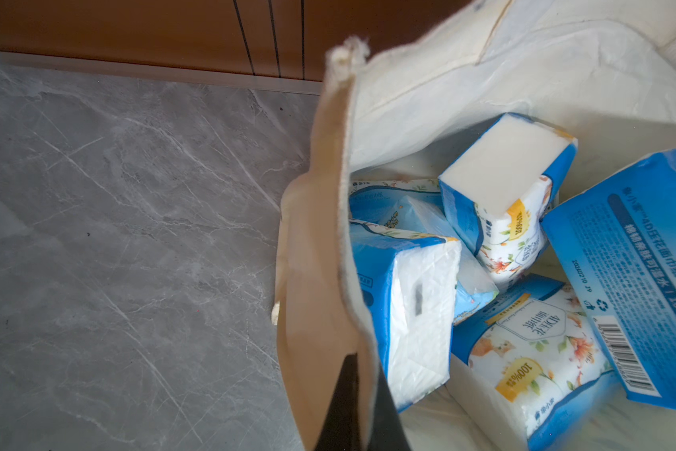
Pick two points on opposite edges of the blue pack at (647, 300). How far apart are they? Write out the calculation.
Actual size ≈ 15.6 cm
Edges: (647, 157), (647, 403)
Size in pixels = 403 − 157 = 246 px
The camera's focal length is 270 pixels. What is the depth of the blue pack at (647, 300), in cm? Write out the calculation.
Depth = focal length × actual size ÷ size in pixels = 270 × 15.6 ÷ 246 = 17.1 cm
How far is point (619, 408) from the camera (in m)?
0.203
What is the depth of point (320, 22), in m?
0.324
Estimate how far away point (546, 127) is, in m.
0.201
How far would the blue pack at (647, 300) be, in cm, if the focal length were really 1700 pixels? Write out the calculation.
Depth = focal length × actual size ÷ size in pixels = 1700 × 15.6 ÷ 246 = 107.8 cm
